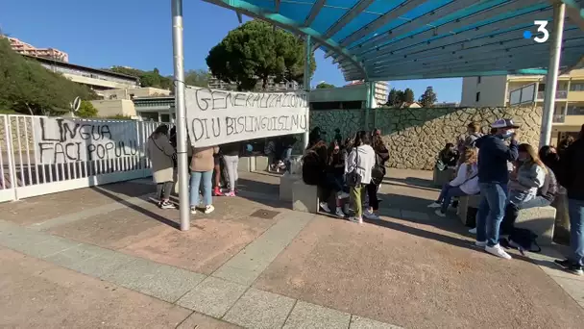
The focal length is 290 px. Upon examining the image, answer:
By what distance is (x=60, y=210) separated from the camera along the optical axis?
5223 mm

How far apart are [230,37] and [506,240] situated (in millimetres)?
21307

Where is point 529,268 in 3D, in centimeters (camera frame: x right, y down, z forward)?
(288, 126, 347)

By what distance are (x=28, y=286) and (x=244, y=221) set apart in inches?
106

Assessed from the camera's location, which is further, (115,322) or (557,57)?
(557,57)

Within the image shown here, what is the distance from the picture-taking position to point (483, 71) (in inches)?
408

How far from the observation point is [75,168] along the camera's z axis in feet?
22.3

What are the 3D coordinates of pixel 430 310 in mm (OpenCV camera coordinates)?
(1267, 1328, 2619)

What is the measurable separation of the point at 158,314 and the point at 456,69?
11.7 meters

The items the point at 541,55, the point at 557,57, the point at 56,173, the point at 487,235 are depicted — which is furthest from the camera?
the point at 541,55

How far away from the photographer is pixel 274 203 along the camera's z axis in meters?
5.96

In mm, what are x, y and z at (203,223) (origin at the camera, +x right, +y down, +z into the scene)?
(-1438, 956, 4645)

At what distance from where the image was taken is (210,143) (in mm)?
4625

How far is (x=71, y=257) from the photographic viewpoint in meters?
3.43

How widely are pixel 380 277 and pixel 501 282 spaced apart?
132 cm

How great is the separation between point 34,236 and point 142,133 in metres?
4.84

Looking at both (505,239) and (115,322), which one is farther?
(505,239)

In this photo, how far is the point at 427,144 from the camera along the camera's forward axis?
11.2 metres

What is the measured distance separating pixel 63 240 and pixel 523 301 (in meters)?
5.49

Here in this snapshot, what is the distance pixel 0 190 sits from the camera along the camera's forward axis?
5508 mm

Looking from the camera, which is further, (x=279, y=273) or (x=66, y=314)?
(x=279, y=273)

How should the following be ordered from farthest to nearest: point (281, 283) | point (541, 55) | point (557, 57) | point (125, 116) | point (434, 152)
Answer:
point (125, 116)
point (434, 152)
point (541, 55)
point (557, 57)
point (281, 283)

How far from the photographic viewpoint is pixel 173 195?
641 cm
